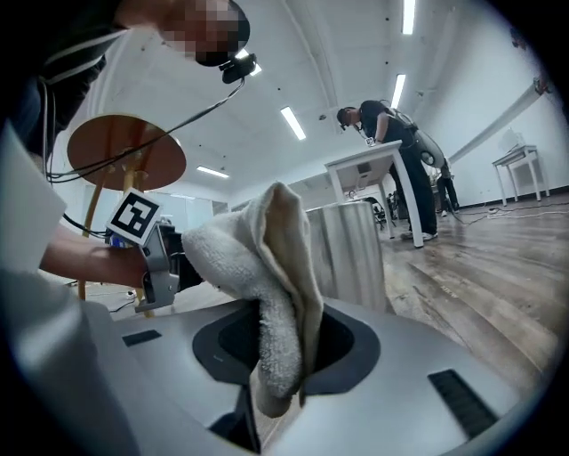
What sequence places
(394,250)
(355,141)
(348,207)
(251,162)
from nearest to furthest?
1. (348,207)
2. (394,250)
3. (355,141)
4. (251,162)

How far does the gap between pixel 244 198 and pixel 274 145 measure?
255.0 centimetres

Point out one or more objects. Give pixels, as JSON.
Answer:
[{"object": "cloth", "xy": [258, 267]}]

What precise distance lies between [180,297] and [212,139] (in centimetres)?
466.0

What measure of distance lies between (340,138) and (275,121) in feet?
7.58

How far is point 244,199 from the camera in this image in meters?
5.81

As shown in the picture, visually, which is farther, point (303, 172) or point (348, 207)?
point (303, 172)

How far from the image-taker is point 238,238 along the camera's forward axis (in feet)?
0.30

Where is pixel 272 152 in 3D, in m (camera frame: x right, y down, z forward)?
(-0.557, -3.012, 4.858)

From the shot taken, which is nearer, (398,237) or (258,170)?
(398,237)

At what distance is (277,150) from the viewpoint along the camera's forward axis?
15.668ft

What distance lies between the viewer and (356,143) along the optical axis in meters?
3.81

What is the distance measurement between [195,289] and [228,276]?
110.0cm

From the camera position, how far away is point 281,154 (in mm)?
4830

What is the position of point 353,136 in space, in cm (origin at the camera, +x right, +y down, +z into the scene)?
(230.8, -320.0, 382.8)

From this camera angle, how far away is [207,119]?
270.9cm

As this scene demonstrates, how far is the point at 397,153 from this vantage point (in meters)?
0.71

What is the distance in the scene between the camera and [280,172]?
4958 millimetres
